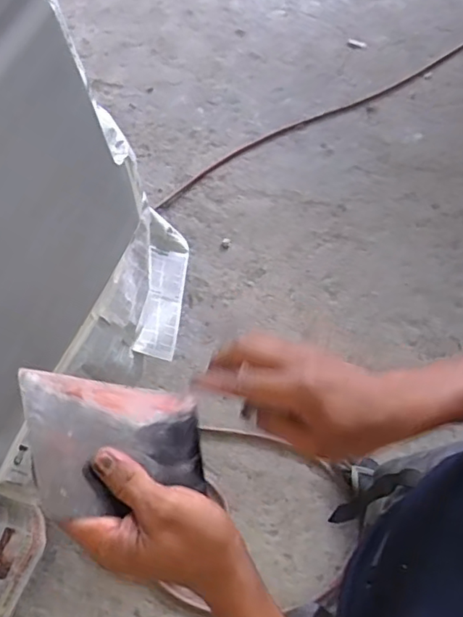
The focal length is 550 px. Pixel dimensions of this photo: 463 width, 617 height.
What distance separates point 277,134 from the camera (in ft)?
6.57

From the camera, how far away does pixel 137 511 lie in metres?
0.34

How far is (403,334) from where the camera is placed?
5.490 ft

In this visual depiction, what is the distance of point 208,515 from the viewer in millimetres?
343

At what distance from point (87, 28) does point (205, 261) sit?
109.6cm

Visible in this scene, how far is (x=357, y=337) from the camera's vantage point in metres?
1.64

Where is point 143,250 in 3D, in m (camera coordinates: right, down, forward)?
(-0.198, -0.129, 1.222)

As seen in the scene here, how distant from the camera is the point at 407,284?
1.72 m

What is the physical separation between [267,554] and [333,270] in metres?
0.85

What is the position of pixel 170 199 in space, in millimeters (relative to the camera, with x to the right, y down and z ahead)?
(-202, -361, 1807)

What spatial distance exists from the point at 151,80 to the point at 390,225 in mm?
1023

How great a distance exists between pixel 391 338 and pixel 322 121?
2.929 ft

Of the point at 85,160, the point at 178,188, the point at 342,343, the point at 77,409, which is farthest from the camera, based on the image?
the point at 178,188

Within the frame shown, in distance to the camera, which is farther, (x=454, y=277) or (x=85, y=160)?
(x=454, y=277)

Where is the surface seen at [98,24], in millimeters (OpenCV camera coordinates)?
(-515, -1105, 2094)

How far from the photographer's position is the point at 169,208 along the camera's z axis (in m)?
1.80

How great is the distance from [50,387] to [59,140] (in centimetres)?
54.5

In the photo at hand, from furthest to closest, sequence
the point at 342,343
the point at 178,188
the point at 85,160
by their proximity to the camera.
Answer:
the point at 178,188 → the point at 342,343 → the point at 85,160

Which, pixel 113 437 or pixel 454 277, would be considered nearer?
pixel 113 437

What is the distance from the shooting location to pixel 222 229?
178.1 cm

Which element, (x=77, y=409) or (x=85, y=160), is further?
(x=85, y=160)

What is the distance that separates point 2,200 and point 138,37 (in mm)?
1596

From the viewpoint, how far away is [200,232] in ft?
5.81
